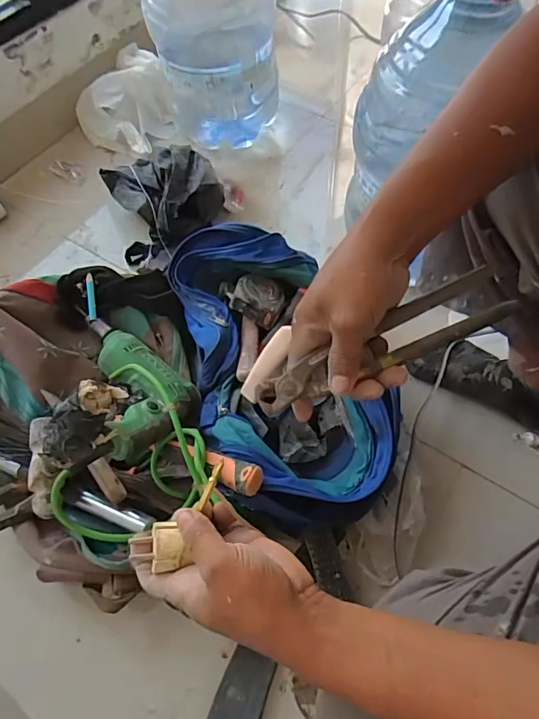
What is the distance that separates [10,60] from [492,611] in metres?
1.168

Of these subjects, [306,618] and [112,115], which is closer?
[306,618]

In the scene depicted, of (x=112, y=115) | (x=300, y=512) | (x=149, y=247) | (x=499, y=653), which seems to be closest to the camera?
(x=499, y=653)

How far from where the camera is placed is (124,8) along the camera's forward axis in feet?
3.443

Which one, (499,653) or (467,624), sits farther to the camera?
(467,624)

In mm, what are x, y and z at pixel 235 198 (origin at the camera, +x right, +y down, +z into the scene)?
(-68, -321, 912)

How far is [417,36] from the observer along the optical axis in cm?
55.3

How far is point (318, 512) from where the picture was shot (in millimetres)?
539

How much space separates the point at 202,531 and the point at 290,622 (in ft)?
0.282

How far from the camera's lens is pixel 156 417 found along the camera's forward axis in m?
0.561

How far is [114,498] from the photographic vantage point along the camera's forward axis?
546mm

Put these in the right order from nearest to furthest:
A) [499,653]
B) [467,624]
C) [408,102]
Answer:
[499,653], [467,624], [408,102]

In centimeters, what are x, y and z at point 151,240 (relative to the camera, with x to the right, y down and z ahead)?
(-22.6, -22.8, 88.0)

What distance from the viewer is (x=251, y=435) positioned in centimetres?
58.6

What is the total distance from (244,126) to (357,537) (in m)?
0.870

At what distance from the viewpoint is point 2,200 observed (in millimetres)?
933

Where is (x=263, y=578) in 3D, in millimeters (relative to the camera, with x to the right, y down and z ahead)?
(-4, 145, 302)

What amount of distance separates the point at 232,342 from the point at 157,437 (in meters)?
0.179

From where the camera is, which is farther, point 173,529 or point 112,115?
point 112,115

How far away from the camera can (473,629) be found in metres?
0.348

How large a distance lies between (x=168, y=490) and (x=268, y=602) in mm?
307

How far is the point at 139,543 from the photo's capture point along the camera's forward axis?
360mm

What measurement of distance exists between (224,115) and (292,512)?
0.824 meters
